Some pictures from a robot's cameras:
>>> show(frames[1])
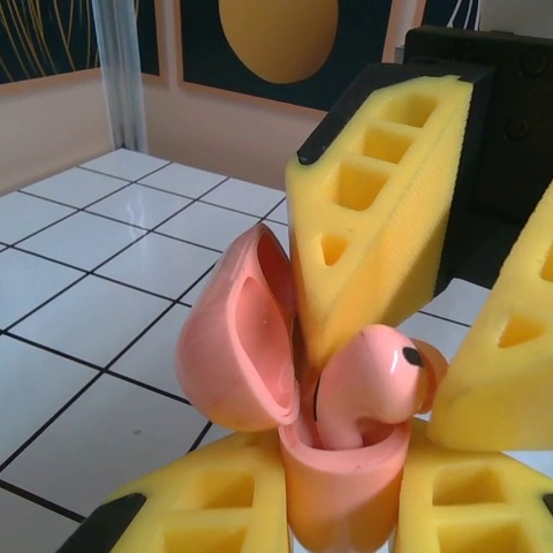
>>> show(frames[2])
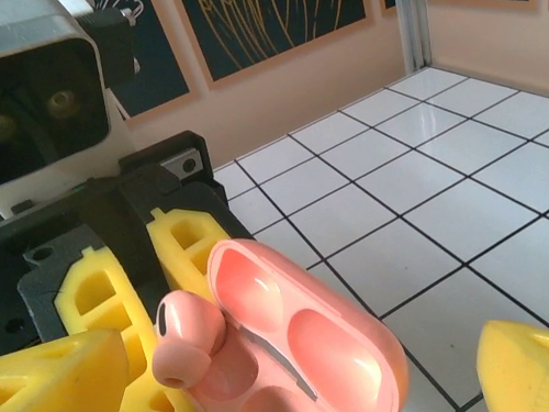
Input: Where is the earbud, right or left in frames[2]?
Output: left
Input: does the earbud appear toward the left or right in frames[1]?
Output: right
